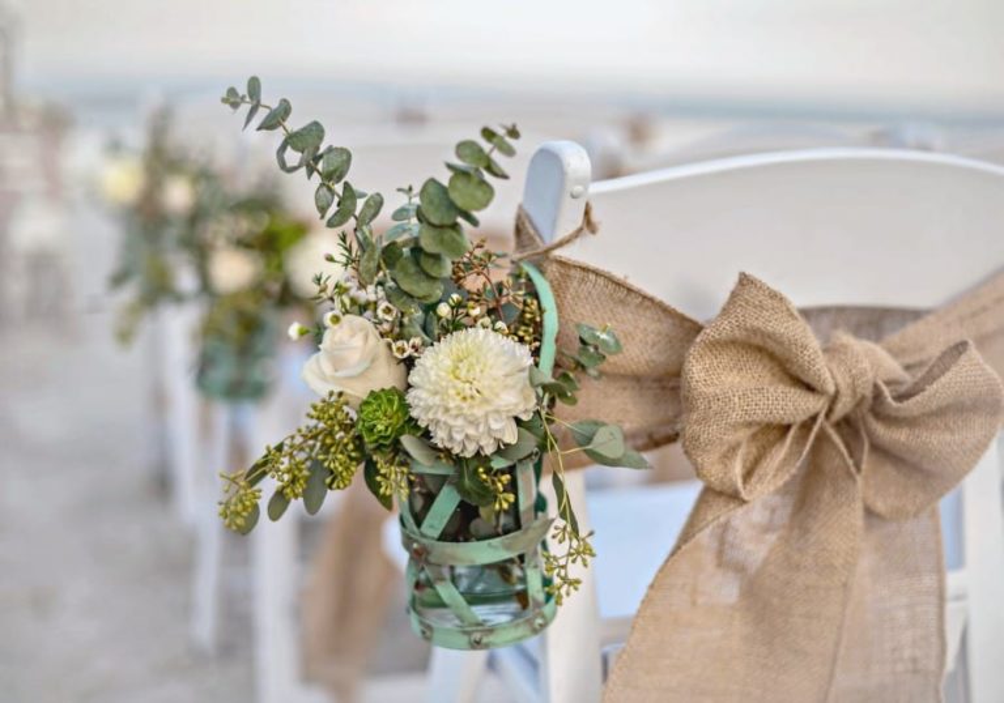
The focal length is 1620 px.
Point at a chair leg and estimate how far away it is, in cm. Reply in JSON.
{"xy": [209, 532], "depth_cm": 223.7}
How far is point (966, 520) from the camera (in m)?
1.25
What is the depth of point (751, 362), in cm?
106.8
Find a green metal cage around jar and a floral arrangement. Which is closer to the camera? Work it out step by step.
Green metal cage around jar: pixel (481, 567), depth ≈ 109.1 cm
Floral arrangement: pixel (432, 379), depth ≈ 97.9 cm
Compare the depths: 97.9 < 109.1
Closer to the camera: floral arrangement
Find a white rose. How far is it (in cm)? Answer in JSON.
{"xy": [353, 362], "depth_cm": 99.7}
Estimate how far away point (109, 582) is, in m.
2.49
